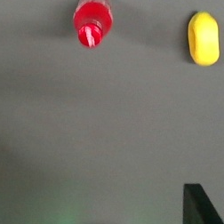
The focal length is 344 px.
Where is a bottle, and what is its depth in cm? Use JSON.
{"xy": [91, 20], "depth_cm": 38.9}
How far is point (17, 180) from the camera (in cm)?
67.4
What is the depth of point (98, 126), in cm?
62.6
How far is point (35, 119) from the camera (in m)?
0.62
